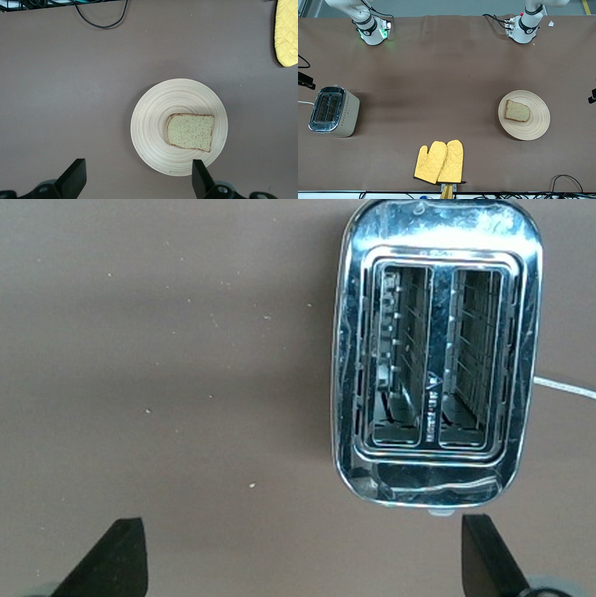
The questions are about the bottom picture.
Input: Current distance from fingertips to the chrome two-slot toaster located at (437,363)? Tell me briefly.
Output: 26.4 centimetres from the fingertips.
